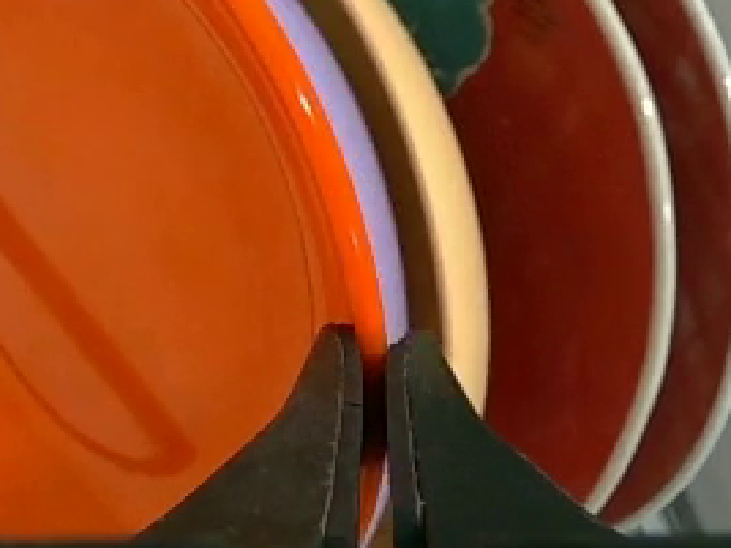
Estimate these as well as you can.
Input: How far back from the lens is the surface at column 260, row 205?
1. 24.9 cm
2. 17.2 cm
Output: 2. 17.2 cm
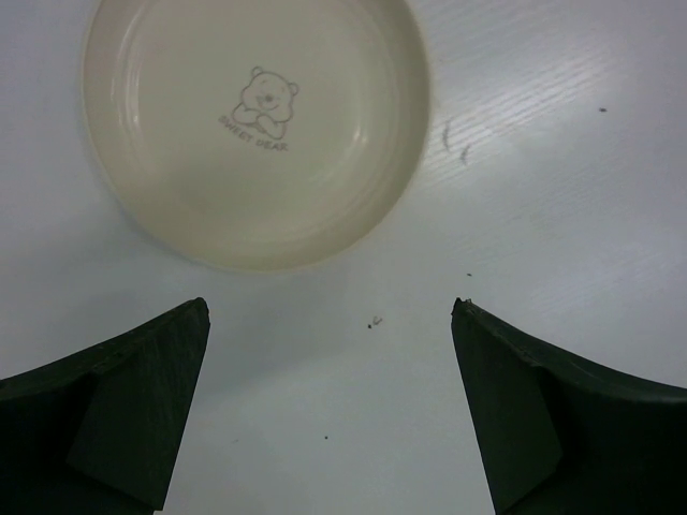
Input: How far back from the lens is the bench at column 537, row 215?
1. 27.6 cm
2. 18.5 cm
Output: 1. 27.6 cm
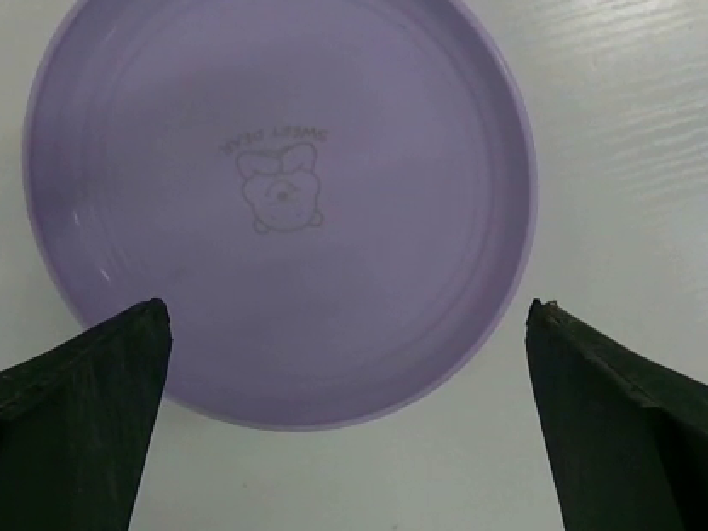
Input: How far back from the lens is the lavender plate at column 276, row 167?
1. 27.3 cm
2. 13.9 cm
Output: 1. 27.3 cm
